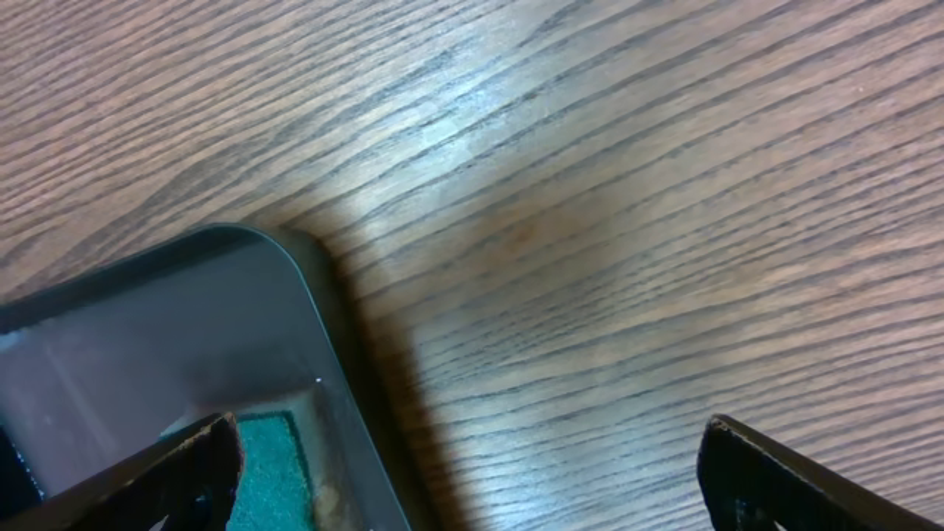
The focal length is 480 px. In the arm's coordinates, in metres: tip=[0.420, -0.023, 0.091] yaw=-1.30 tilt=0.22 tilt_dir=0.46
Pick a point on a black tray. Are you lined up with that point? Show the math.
Black tray: at (204, 323)
Where the gripper would land: (479, 300)
Offset right in the image ≈ -0.114 m
Offset up in the image ≈ -0.012 m
Image right, in the arm's axes = (cos(yaw), sin(yaw)) = (cos(-1.30), sin(-1.30)) = (0.267, -0.964)
Image up, in the arm's axes = (-sin(yaw), cos(yaw)) = (0.964, 0.267)
Move = offset right * image right + offset up * image up = -0.114 * (0.267, -0.964) + (-0.012) * (0.964, 0.267) = (-0.042, 0.107) m
Goal = tip + move = (0.420, -0.023) + (-0.042, 0.107) = (0.378, 0.084) m
Length of the move = sqrt((-0.042)^2 + 0.107^2) = 0.115 m
Lined up (within 0.02 m)? 0.115 >= 0.02, so no
